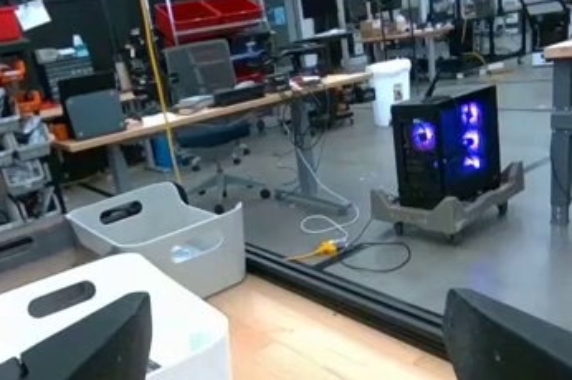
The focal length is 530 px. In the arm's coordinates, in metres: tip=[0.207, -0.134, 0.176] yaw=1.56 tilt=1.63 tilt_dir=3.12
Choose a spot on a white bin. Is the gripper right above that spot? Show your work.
White bin: at (187, 240)
Where the gripper would land: below the image
Error right in the image ≈ -0.085 m
Error up in the image ≈ 0.390 m
Image right, in the arm's axes = (cos(yaw), sin(yaw)) = (cos(1.56), sin(1.56)) = (0.011, 1.000)
Image up, in the arm's axes = (-sin(yaw), cos(yaw)) = (-1.000, 0.011)
Move = error right × image right + error up × image up = -0.085 × (0.011, 1.000) + 0.390 × (-1.000, 0.011) = (-0.391, -0.081) m
New position = tip + move = (0.207, -0.134) + (-0.391, -0.081) = (-0.184, -0.215) m
Distance to move = √((-0.391)² + (-0.081)²) = 0.399 m
Lined up (within 0.02 m)? 0.399 ≥ 0.02, so no
